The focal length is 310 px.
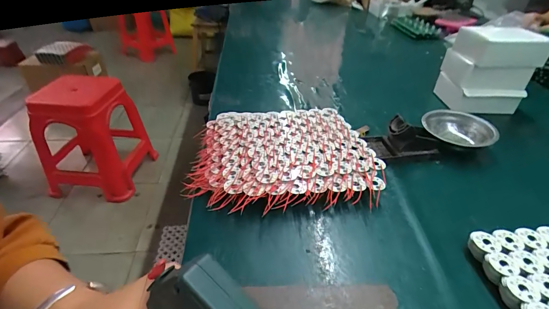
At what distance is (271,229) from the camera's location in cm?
42.6

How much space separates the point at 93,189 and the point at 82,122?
341 mm

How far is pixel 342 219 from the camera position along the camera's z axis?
17.54 inches

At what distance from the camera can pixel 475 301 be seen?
0.353 metres

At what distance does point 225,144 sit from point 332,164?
184 millimetres

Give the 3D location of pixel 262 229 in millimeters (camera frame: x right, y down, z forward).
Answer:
(-17, 103, 423)

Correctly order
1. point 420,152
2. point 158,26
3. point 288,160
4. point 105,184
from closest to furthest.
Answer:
point 288,160 < point 420,152 < point 105,184 < point 158,26

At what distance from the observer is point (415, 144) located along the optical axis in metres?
0.536

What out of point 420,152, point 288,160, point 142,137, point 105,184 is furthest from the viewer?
point 142,137

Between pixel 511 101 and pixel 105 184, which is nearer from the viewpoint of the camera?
pixel 511 101

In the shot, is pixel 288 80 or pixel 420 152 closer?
pixel 420 152

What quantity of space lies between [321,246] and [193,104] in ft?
5.152

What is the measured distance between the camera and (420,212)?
46.4cm

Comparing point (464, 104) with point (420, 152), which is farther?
point (464, 104)

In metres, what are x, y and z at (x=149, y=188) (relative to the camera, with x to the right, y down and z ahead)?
(-0.556, 0.151, 1.368)

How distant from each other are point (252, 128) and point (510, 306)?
0.428m

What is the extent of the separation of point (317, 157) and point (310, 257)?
0.165 metres

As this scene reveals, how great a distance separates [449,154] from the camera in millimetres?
557

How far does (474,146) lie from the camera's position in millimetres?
540

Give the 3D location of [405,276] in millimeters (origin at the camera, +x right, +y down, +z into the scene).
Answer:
(159, 147, 371)

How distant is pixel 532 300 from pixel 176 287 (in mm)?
372

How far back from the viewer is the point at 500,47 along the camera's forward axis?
1.954 feet

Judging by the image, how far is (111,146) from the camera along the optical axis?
4.148 ft
